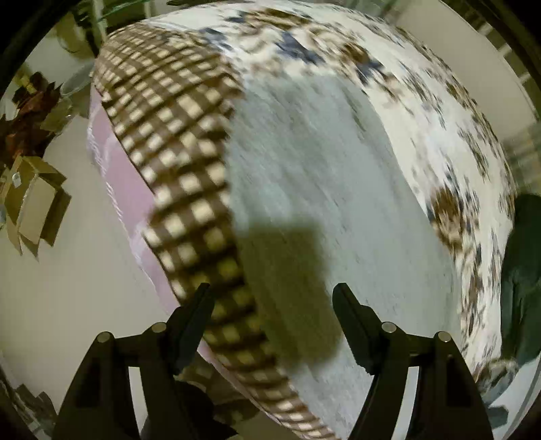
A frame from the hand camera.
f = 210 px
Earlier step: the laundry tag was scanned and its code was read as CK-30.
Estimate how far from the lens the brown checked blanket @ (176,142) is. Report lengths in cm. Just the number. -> 20.3
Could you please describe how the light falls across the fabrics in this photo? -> Bright light falls in scattered, dappled patches across the fabrics, with darker shadowed areas between them.
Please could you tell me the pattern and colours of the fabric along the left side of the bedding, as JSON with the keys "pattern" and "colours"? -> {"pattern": "checked", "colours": ["brown", "cream"]}
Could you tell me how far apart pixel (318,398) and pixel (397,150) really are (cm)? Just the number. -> 37.2
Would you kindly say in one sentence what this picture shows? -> A view past two dark gripper fingers shows a grey-green cloth lying over patterned bedding, with a pale floor and a cardboard box to the left.
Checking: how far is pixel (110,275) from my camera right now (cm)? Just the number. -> 51.7
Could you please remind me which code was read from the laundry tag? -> It was CK-30.
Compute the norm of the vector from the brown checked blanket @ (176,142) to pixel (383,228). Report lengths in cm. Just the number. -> 25.4
